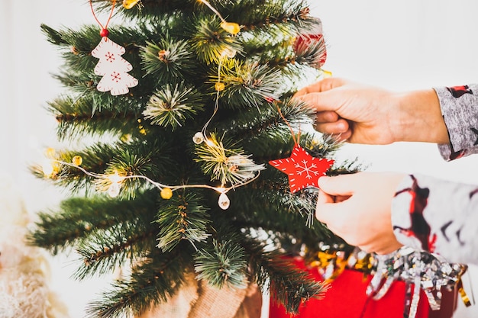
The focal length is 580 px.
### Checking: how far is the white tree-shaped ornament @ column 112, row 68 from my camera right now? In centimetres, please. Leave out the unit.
63.2

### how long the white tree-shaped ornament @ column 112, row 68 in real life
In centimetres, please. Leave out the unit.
6.5

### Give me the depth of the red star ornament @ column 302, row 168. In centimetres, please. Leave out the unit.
64.4

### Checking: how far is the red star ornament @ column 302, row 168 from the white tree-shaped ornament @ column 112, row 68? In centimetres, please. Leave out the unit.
23.4

